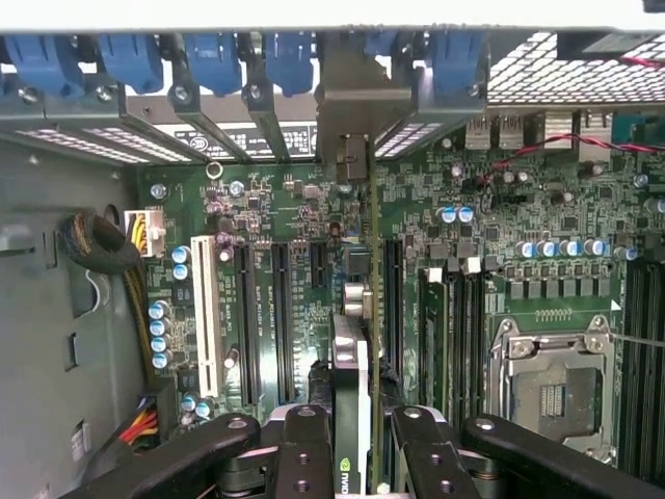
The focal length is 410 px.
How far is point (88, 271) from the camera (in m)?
0.172
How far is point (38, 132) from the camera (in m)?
0.127
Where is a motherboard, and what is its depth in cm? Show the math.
Location: (506, 278)
Endpoints: (146, 261), (629, 307)
Size in the image = sqrt((629 - 146)**2 + (307 - 261)**2) = 485 px
Actual size ~ 27.9 cm
Distance = focal length * actual size / size in the image = 410 * 27.9 / 485 = 23.6 cm
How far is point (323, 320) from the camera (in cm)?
23.0
